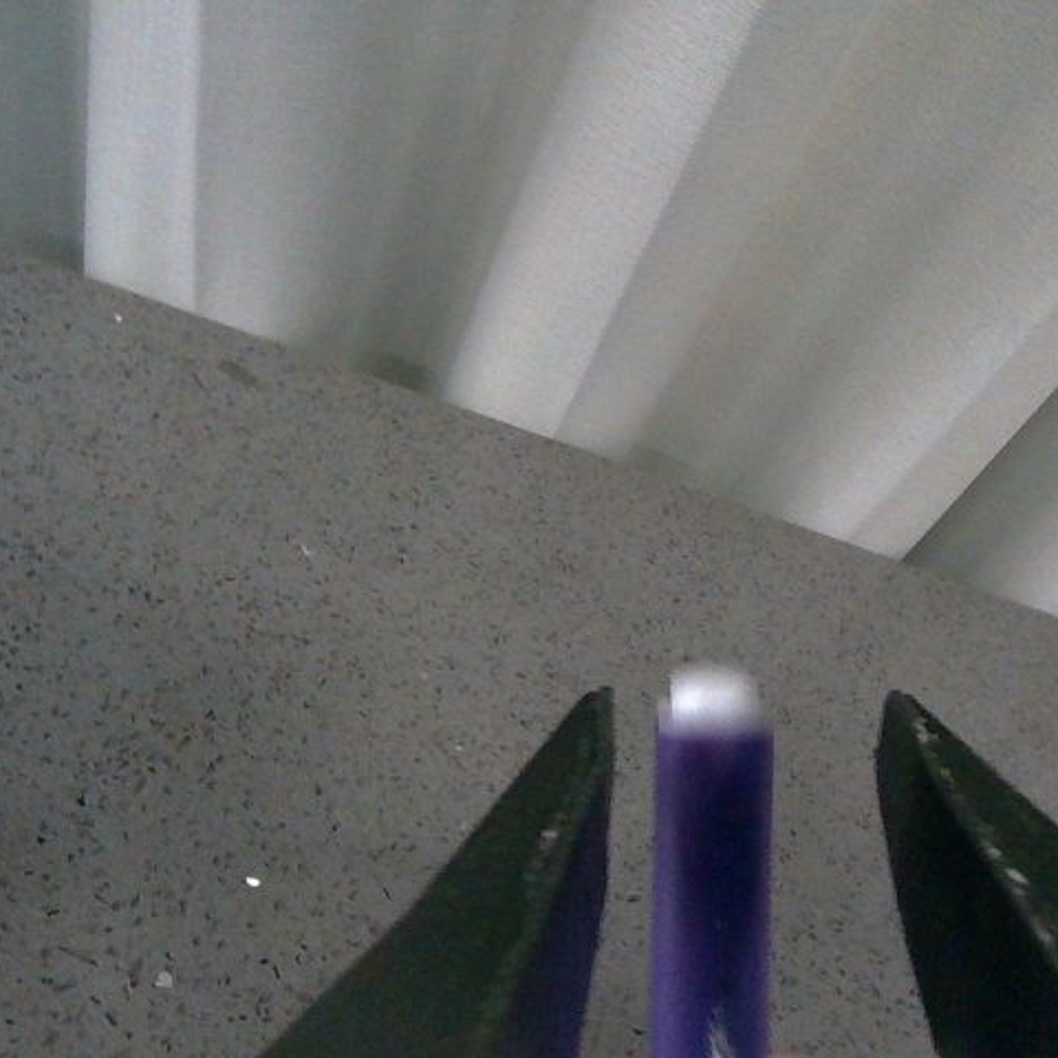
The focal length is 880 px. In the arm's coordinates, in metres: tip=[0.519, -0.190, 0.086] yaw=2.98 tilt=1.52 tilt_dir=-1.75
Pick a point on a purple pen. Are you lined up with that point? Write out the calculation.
Purple pen: at (710, 942)
Going straight down, the gripper lands at: (735, 726)
Gap right in the image: about 0.006 m (measured in the arm's xy plane; from this camera angle, the point appears left of the landing spot)
Gap up in the image: about -0.014 m
Image right, in the arm's axes = (cos(yaw), sin(yaw)) = (cos(2.98), sin(2.98)) = (-0.987, 0.161)
Image up, in the arm's axes = (-sin(yaw), cos(yaw)) = (-0.161, -0.987)
Move = gap right * image right + gap up * image up = 0.006 * (-0.987, 0.161) + (-0.014) * (-0.161, -0.987) = (-0.004, 0.015) m
Goal = tip + move = (0.519, -0.190) + (-0.004, 0.015) = (0.515, -0.175) m
Length of the move = sqrt((-0.004)^2 + 0.015^2) = 0.016 m
Lined up (within 0.02 m)? 0.016 < 0.02, so yes
